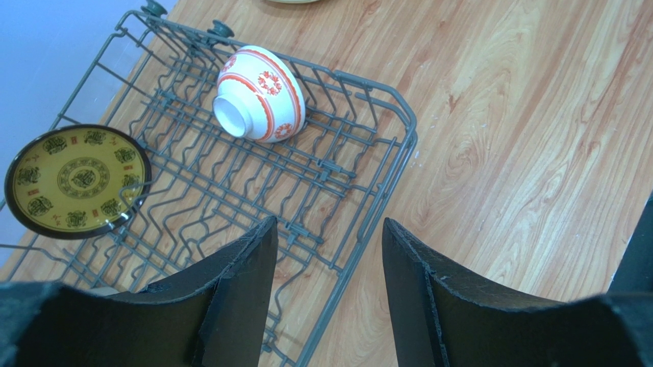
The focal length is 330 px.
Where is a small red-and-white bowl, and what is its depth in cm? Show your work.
Pixel: (260, 96)
Opposite edges: (253, 141), (270, 51)
Span in the image = √((270 − 253)² + (141 − 51)²) = 92 px
True span ≈ 9.7 cm
Distance from the camera = focal length × true span / span in the image = 330 × 9.7 / 92 = 34.8 cm
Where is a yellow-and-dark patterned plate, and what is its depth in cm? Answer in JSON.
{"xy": [77, 182], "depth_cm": 40.8}
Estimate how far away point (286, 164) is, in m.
0.422
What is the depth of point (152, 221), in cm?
42.5
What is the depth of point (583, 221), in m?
0.316
